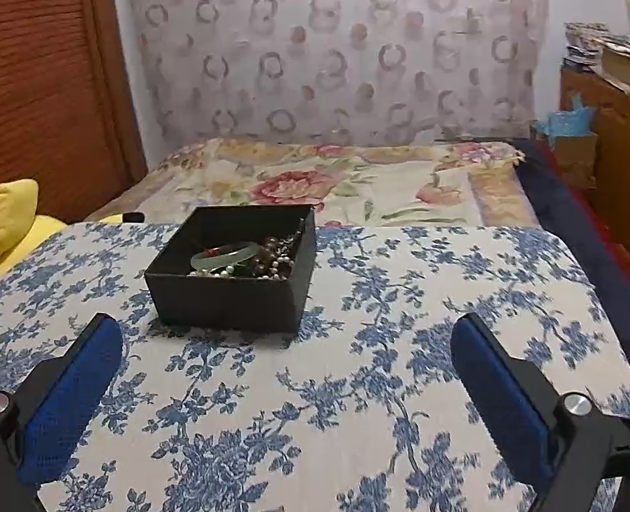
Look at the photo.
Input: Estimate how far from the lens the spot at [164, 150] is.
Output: 235.6cm
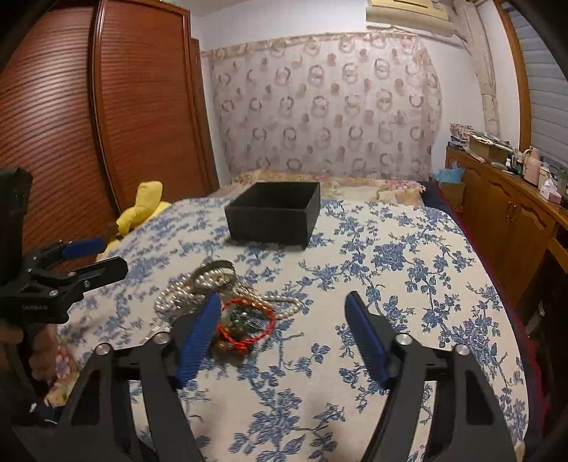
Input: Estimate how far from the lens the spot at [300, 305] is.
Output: 22.5cm
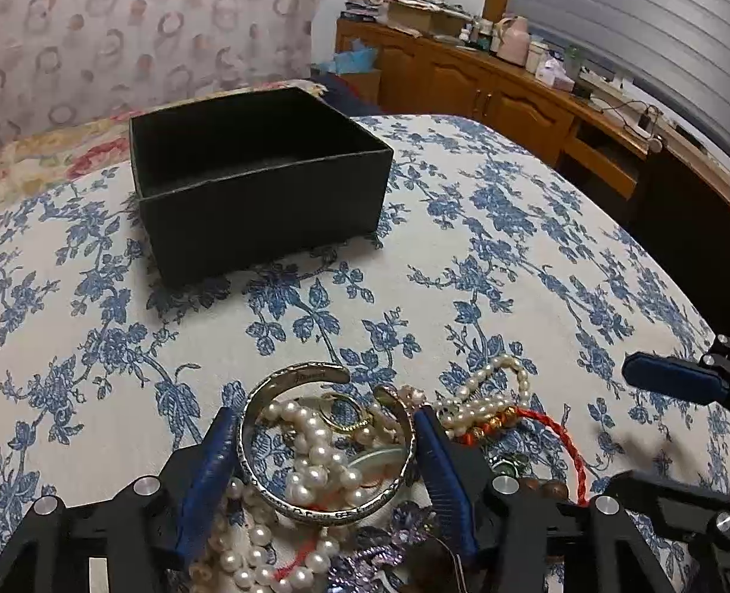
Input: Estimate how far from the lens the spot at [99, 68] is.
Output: 119.4cm
